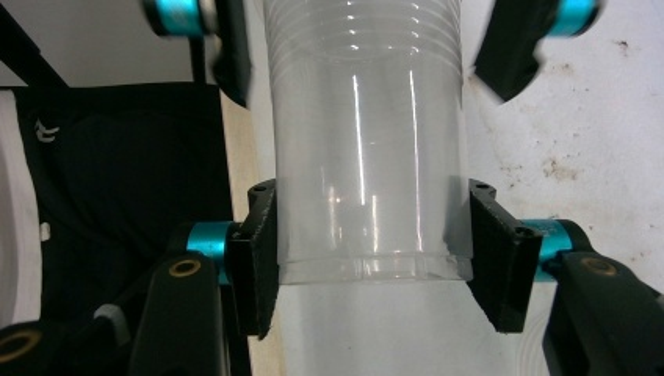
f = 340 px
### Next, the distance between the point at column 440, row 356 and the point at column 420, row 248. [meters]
I get 0.123 meters.

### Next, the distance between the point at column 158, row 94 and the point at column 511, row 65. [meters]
I get 0.397 meters.

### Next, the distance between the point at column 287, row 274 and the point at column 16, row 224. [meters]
I get 0.294 meters.

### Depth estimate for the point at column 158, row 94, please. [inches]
15.6 inches, roughly.

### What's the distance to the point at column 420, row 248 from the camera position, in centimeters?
Depth: 7.6 centimeters.

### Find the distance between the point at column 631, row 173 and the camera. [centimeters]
I'd say 20.6 centimeters.

